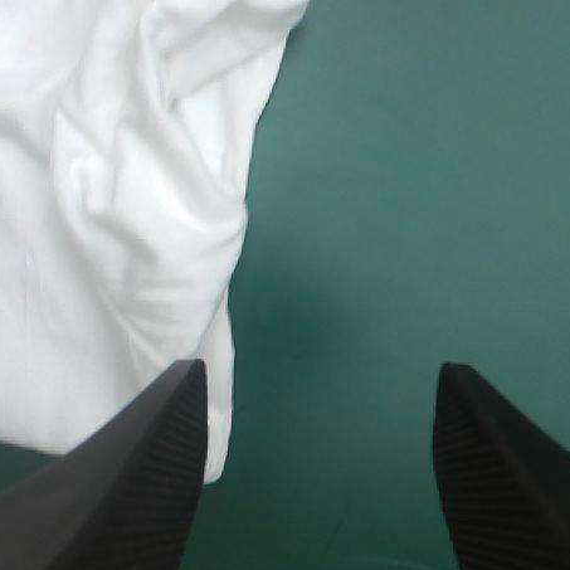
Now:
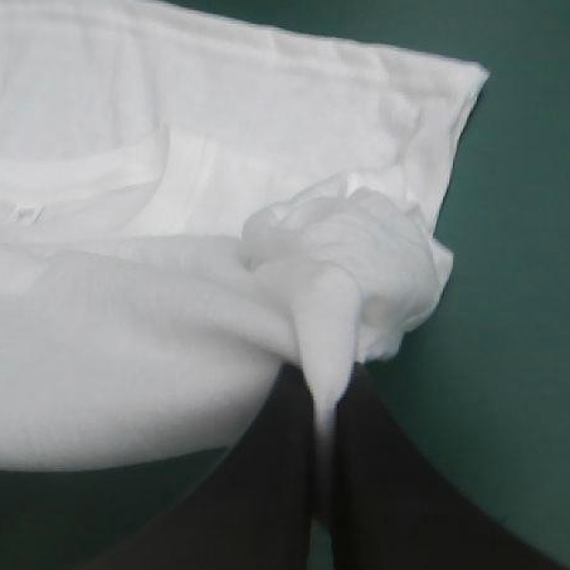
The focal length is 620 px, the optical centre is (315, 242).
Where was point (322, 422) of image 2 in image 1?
moved
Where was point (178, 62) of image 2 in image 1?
out of view
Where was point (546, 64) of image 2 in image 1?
out of view
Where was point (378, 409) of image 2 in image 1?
on the gripper
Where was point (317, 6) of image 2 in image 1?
out of view
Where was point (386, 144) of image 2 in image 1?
out of view
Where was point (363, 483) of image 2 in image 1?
on the gripper
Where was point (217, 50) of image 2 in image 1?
out of view
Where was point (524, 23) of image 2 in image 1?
out of view
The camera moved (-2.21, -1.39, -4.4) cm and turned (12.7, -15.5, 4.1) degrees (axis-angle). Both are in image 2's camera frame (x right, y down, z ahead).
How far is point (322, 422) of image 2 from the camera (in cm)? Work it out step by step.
Match in image 1: it moved, so can't triangulate
Depth by eye ≈ 10.1 cm
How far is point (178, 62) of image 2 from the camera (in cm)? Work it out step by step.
Match in image 1: out of view, so can't triangulate
Depth by eye ≈ 34.9 cm
